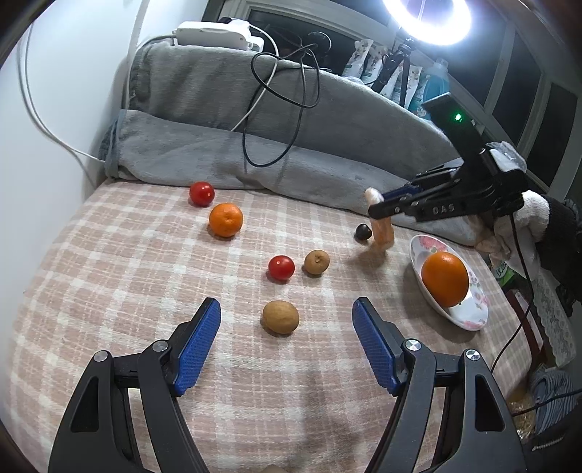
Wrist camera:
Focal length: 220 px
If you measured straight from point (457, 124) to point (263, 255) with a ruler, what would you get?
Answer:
~8.8 in
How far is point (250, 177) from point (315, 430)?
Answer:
They're about 11.9 in apart.
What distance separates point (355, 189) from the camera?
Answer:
The camera is 13.2 in from point (355, 189).
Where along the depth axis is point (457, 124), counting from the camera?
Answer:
Point (457, 124) sits about 4.8 in away.
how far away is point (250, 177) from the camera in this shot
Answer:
12.0 in from the camera.
